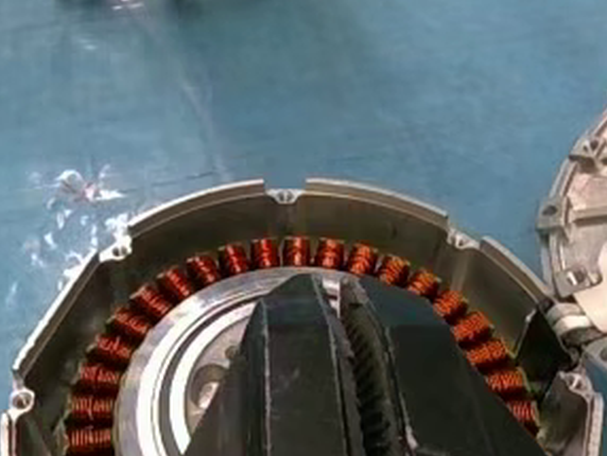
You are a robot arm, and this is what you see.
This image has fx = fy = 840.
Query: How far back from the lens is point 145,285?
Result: approximately 16.1 centimeters
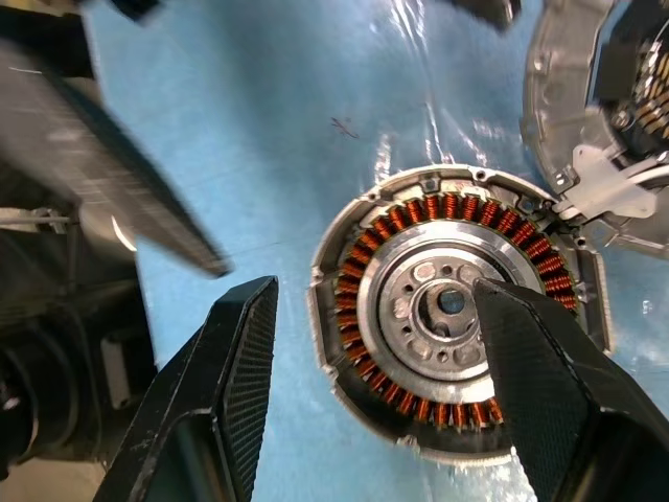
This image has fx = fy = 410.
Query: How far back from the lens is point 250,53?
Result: approximately 19.5 centimeters
